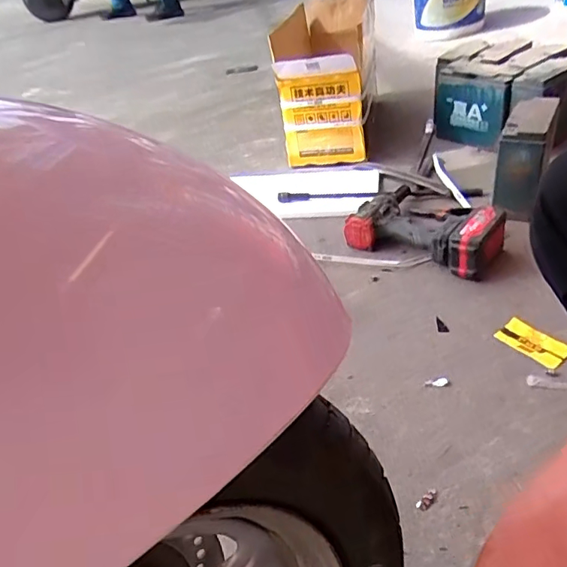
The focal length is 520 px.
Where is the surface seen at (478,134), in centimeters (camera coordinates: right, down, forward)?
(41.1, -31.3, 108.9)

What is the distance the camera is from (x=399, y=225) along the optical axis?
0.887 m

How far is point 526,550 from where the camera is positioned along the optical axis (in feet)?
0.666

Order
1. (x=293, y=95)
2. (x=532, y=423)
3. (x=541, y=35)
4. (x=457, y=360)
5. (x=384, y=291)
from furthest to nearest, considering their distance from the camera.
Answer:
1. (x=541, y=35)
2. (x=293, y=95)
3. (x=384, y=291)
4. (x=457, y=360)
5. (x=532, y=423)

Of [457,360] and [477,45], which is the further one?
[477,45]

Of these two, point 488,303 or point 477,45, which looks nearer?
point 488,303

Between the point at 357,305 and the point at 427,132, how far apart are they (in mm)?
588

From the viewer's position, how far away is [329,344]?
0.253 meters

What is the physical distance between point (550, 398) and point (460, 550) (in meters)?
0.228

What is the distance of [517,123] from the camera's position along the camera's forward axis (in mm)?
831

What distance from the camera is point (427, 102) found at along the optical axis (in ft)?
4.854

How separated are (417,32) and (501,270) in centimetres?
108.4

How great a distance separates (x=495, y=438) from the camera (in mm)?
595

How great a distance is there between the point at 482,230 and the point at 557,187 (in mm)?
423

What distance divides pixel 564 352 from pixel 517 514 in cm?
53.8

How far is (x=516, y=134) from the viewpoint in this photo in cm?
82.1

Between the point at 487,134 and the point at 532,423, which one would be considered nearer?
the point at 532,423

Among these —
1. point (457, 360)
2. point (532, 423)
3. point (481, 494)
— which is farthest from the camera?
point (457, 360)

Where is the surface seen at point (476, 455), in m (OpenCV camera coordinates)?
(0.217, 0.193, 0.583)

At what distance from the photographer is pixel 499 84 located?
1008mm

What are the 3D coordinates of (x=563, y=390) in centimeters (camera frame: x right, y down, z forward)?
(33.8, 12.9, 62.7)

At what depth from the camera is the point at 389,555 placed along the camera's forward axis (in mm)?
341

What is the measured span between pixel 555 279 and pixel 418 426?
306 mm
